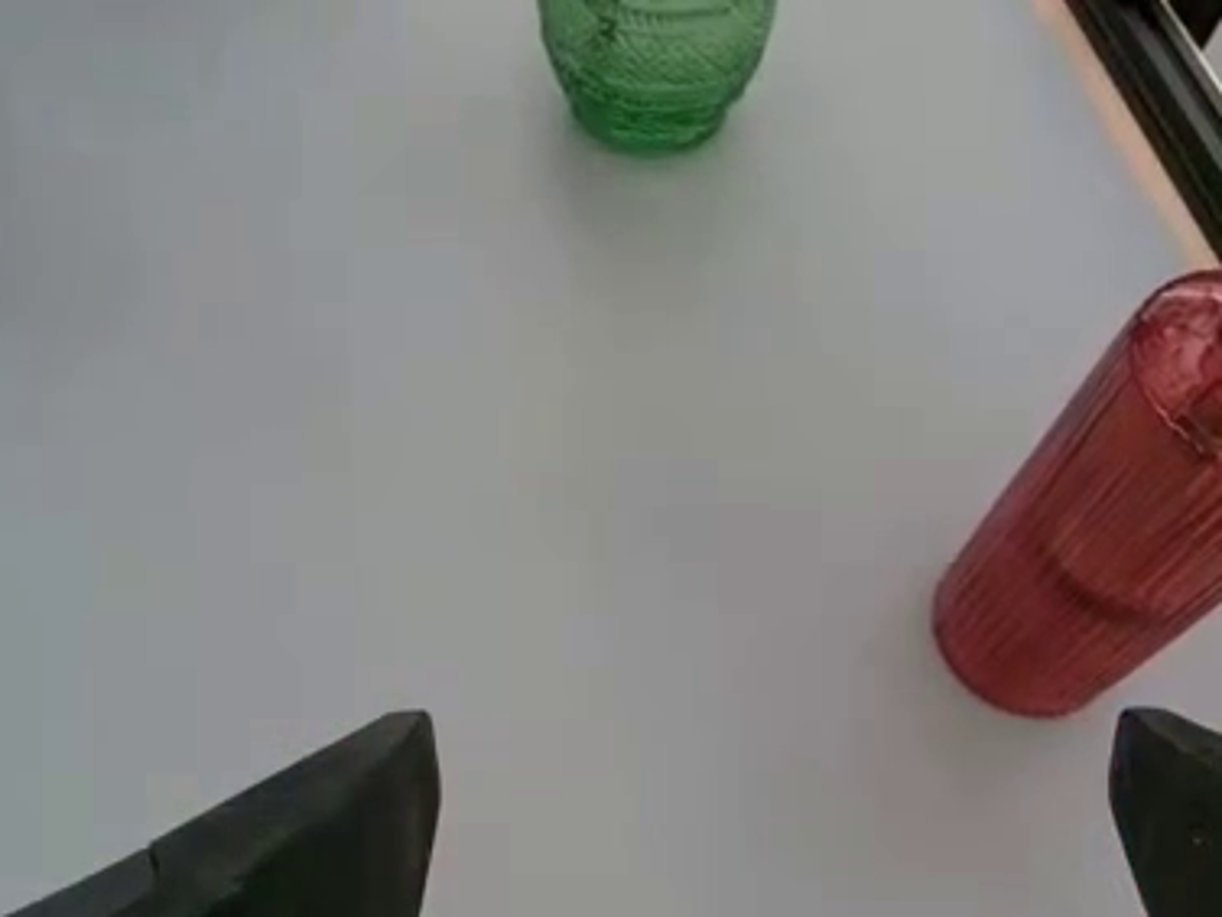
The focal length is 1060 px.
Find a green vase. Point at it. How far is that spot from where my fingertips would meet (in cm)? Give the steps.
Where the fingertips would meet: pixel (782, 758), depth ≈ 10.9 cm
Green vase: pixel (654, 50), depth ≈ 31.6 cm
Ahead = object depth - fingertip depth = 31.6 - 10.9 = 20.7 cm
Right of the fingertips ≈ -1.8 cm
Down from the fingertips ≈ -17.8 cm
Distance = sqrt(ahead^2 + right^2 + down^2) = sqrt(20.7^2 + (-1.8)^2 + (-17.8)^2) = 27.4 cm
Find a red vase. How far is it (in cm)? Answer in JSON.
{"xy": [1220, 440], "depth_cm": 18.3}
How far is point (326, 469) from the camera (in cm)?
29.2
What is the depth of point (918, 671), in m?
0.282
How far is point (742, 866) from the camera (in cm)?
25.3
